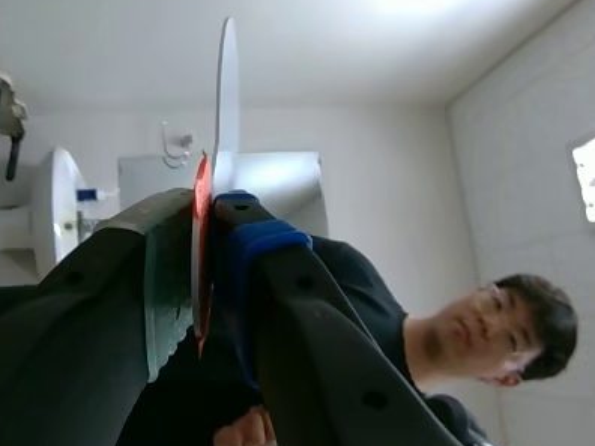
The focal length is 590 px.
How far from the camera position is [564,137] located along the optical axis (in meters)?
2.149

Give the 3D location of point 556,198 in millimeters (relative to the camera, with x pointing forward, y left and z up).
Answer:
(2229, -959, 91)

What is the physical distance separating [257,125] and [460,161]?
98.0 cm

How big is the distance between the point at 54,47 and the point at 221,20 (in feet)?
1.972

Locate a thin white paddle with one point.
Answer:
(226, 93)

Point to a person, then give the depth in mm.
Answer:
(493, 322), 930 mm

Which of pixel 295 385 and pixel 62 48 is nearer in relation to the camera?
pixel 295 385

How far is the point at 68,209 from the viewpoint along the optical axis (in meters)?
2.254

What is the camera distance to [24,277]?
245.5 cm

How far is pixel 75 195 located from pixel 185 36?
82.1 cm

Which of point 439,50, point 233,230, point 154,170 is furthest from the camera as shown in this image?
point 154,170

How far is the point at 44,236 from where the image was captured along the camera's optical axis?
6.815 feet

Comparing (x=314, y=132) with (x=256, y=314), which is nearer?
(x=256, y=314)

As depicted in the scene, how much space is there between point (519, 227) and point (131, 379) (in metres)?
2.534

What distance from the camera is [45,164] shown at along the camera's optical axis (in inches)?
82.74

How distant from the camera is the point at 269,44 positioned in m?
2.123

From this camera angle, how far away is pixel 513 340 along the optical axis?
92.1cm

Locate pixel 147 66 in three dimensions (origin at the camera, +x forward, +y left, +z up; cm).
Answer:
(220.3, 57.4, 60.0)

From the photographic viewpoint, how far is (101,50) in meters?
2.040
